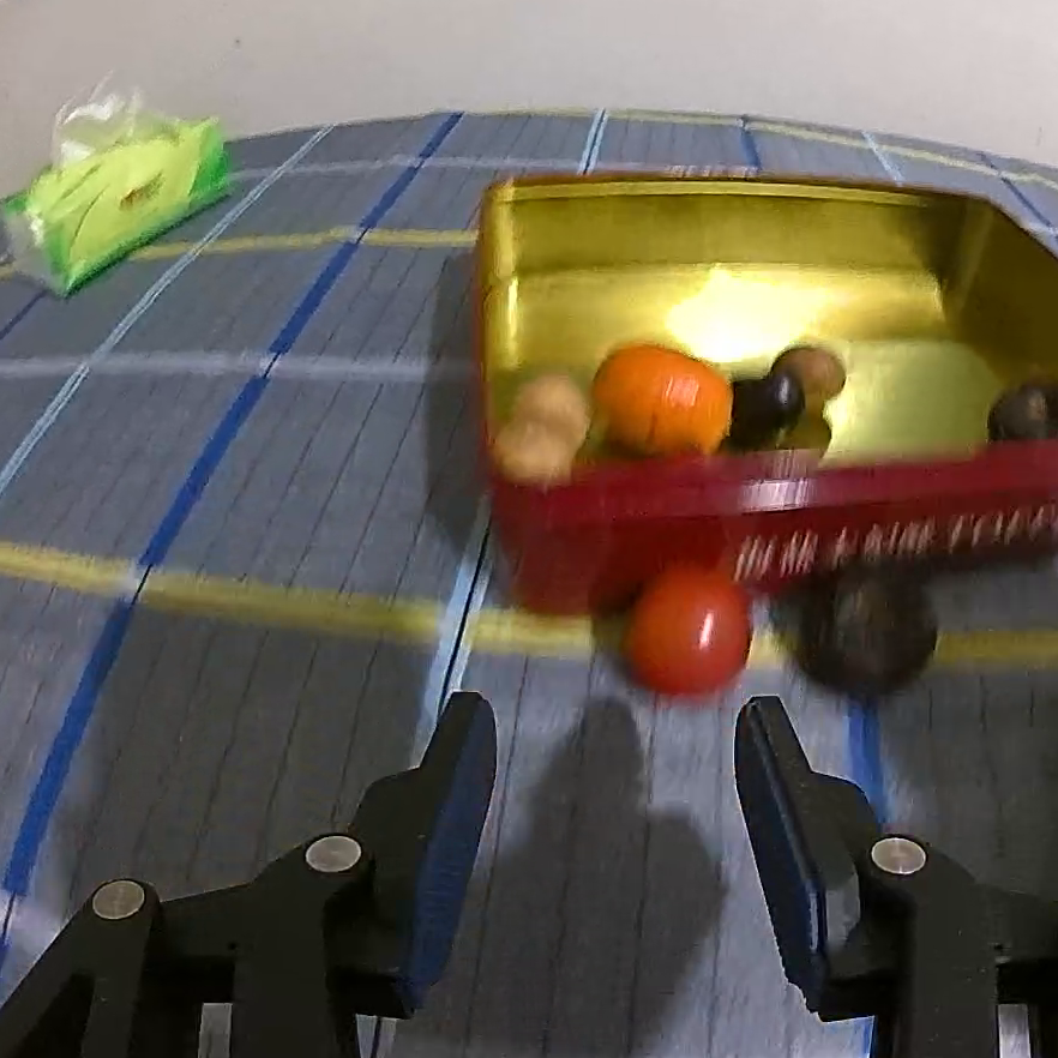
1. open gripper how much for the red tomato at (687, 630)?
Around 3.0 cm.
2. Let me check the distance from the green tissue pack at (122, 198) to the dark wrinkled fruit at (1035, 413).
Around 45.7 cm.
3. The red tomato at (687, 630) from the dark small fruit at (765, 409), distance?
Around 9.3 cm.
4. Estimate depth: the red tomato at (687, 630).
Around 16.2 cm.
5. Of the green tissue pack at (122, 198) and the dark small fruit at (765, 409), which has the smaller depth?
The dark small fruit.
